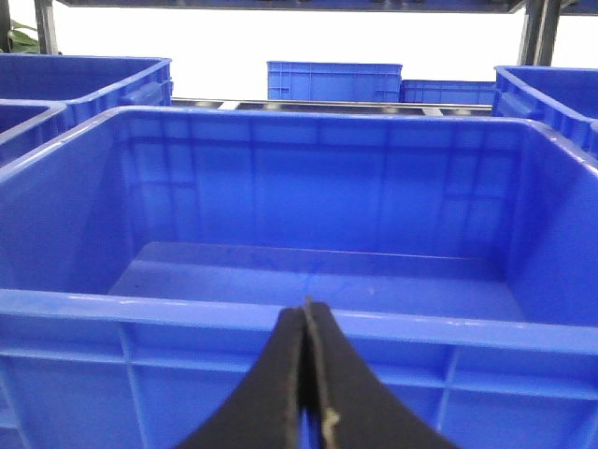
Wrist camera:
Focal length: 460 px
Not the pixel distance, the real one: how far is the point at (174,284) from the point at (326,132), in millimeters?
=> It's about 220 millimeters.
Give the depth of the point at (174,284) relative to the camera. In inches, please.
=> 18.5 inches.
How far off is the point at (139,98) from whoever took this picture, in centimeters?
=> I'd estimate 63.9 centimeters.
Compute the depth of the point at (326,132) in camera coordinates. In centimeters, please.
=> Close to 46.7 centimeters.
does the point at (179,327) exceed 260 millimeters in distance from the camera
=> No
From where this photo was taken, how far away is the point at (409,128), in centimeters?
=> Its depth is about 46.0 centimeters.
